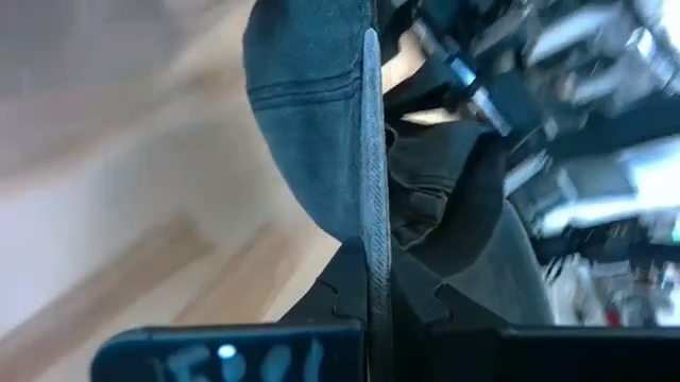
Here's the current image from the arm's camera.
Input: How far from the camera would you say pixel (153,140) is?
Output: 17.9 centimeters
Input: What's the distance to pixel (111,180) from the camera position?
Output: 15.9 centimeters
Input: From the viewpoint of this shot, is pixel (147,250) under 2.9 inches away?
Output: no
